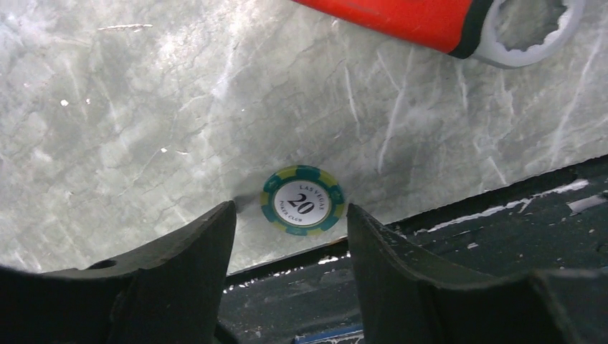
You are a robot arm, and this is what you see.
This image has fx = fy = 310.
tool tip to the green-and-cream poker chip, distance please 0.009 meters.
